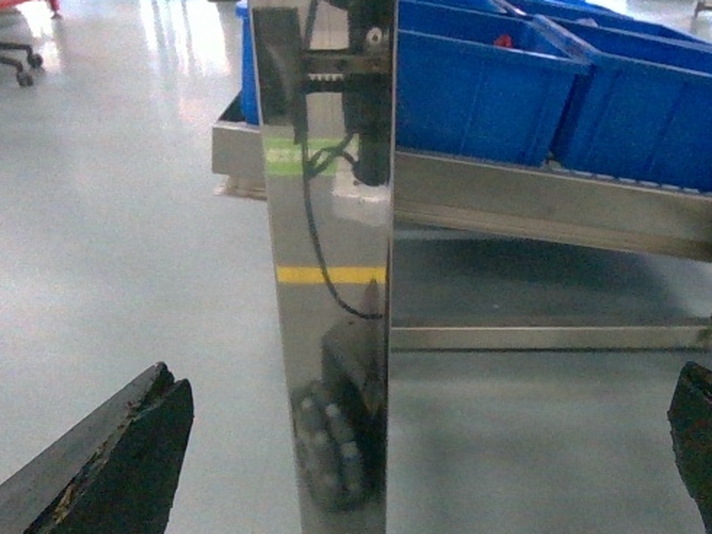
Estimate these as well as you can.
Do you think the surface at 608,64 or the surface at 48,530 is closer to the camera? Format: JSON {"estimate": "surface at 48,530"}
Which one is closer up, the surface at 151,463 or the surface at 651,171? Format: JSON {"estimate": "surface at 151,463"}
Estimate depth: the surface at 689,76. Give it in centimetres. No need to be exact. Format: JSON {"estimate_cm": 79}
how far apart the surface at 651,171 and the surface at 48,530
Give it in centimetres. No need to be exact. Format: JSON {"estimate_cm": 96}
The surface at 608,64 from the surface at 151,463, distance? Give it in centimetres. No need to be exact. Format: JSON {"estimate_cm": 84}
